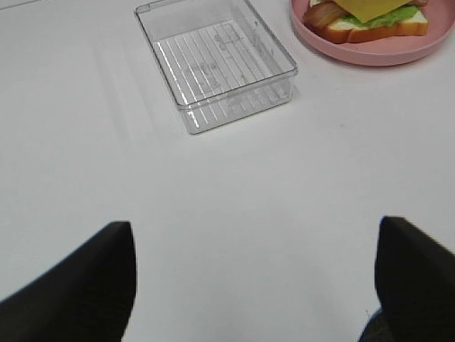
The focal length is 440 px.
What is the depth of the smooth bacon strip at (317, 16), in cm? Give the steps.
Actual span ≈ 4.4 cm
Edges: (306, 24), (336, 5)
Apparent span = √((336 - 306)² + (24 - 5)²) = 36 px
Distance from the camera = focal length · actual span / apparent span = 440 · 4.4 / 36 = 53.8 cm
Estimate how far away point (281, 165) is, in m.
0.44
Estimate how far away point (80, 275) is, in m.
0.09
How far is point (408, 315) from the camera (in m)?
0.10
